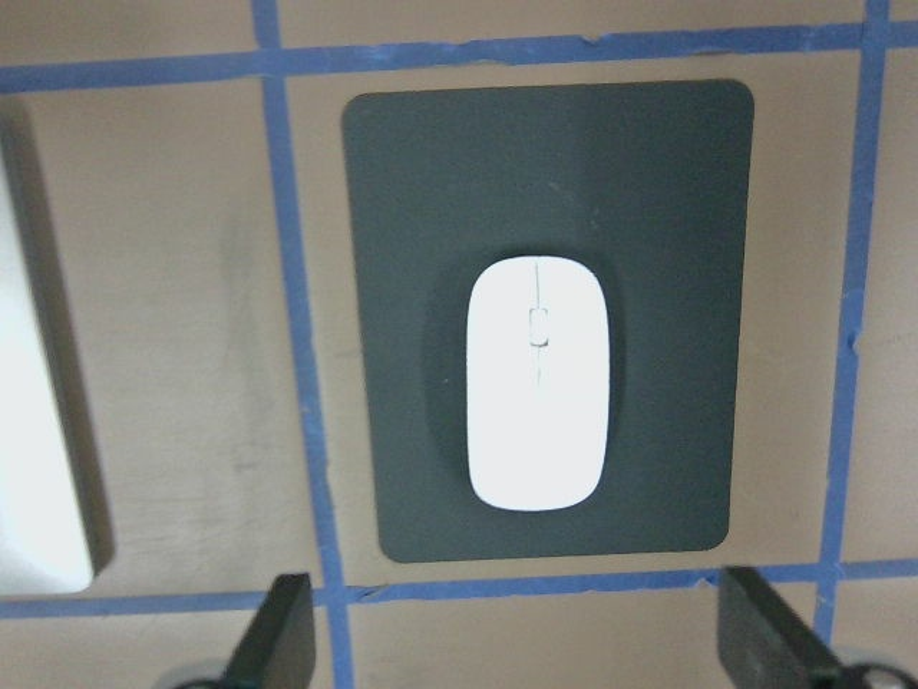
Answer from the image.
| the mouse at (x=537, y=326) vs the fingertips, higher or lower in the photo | Higher. |
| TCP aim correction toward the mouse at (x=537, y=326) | Right 1.8 cm and up 5.3 cm. |
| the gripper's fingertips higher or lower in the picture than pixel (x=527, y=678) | Higher. |
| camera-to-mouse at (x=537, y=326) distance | 26.5 cm. |
